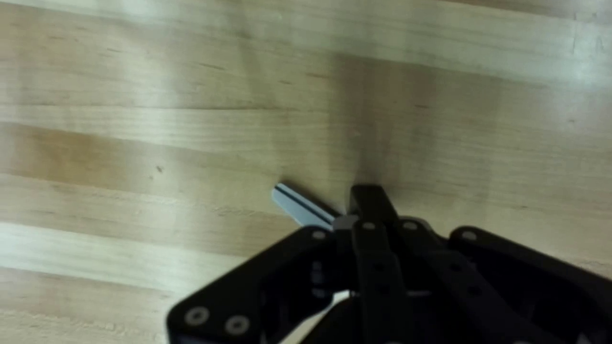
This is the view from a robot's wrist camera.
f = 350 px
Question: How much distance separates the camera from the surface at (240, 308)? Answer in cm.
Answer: about 9 centimetres

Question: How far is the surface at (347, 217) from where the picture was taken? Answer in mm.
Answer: about 150 millimetres

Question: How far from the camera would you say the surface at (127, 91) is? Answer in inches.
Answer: about 6 inches

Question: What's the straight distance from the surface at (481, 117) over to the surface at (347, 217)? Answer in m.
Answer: about 0.08 metres

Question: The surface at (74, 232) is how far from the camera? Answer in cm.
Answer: about 18 centimetres

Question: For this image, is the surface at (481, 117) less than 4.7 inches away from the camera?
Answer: no

